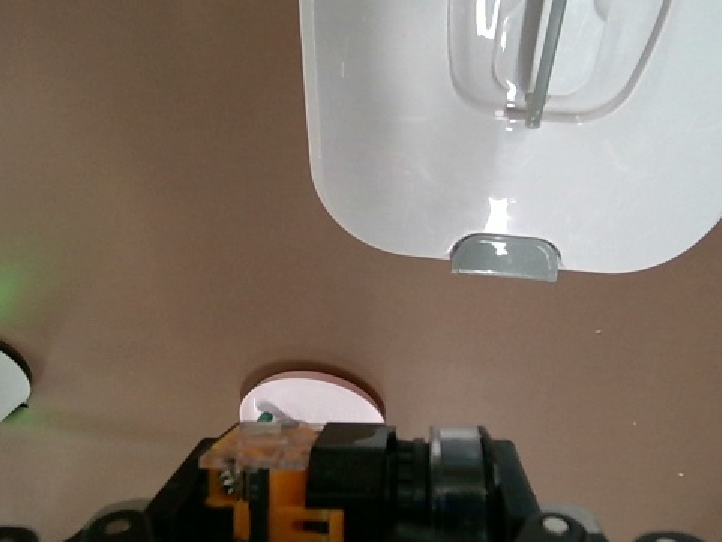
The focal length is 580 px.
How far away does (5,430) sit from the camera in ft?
2.798

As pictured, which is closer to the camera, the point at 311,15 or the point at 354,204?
the point at 311,15

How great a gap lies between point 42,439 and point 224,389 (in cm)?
33.1

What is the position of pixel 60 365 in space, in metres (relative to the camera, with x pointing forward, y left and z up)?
(0.736, 0.370, -0.116)

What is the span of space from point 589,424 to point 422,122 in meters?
0.517

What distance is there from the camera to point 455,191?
1.065 ft

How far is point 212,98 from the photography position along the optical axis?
1.548ft

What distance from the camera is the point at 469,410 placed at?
27.20 inches

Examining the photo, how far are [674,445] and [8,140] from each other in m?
0.783

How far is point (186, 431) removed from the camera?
0.795 m

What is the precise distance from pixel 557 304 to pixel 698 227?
25.2 centimetres

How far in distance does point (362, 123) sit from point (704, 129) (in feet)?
0.573

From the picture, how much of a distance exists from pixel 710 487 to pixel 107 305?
77.7 centimetres

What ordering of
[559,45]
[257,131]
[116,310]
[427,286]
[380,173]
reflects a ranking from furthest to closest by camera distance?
[116,310], [427,286], [257,131], [380,173], [559,45]

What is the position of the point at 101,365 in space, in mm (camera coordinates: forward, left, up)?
(726, 316, -115)

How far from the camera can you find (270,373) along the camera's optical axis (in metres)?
0.691

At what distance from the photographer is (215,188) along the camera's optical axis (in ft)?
1.737

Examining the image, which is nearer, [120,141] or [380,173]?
[380,173]

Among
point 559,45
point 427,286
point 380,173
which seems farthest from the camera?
point 427,286

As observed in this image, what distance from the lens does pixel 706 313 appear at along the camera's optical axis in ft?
1.791

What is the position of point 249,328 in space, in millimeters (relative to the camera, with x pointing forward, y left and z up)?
(645, 121, -62)

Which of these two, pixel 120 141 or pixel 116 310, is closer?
pixel 120 141

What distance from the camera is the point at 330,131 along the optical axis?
31.3 cm
